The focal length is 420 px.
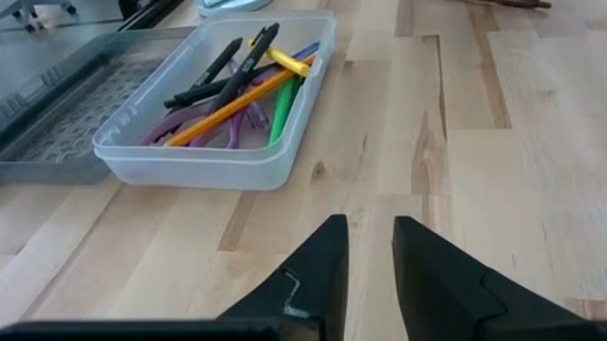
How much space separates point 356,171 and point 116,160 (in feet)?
0.501

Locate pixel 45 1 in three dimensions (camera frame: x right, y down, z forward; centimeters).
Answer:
(-195.2, -128.4, 324.0)

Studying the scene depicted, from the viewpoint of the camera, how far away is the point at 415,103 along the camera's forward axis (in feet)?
1.039

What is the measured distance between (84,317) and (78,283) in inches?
1.00

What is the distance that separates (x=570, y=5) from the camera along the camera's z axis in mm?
389

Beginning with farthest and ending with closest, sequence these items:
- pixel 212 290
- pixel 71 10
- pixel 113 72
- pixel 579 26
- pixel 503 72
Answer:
1. pixel 71 10
2. pixel 113 72
3. pixel 579 26
4. pixel 503 72
5. pixel 212 290

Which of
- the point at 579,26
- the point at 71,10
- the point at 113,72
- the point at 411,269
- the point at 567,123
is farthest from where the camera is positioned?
the point at 71,10

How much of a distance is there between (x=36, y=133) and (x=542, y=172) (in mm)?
396

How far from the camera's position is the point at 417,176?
0.846 feet

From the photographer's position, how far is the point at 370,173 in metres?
0.267

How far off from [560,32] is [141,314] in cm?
39.6

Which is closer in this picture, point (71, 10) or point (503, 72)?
point (503, 72)

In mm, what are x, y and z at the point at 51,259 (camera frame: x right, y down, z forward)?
(-153, 54, 264)

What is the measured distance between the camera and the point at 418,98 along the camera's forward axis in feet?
1.050

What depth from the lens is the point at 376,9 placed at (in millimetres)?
464

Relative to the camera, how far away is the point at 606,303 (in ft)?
0.579

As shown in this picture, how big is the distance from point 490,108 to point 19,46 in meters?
3.489

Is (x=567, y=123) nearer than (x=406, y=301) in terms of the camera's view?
No

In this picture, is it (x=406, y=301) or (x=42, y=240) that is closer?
(x=406, y=301)

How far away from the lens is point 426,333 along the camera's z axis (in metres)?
0.078

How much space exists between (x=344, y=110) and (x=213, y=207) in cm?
12.6

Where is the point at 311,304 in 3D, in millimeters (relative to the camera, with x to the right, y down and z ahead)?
(1, 20, 63)

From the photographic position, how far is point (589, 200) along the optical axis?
218mm
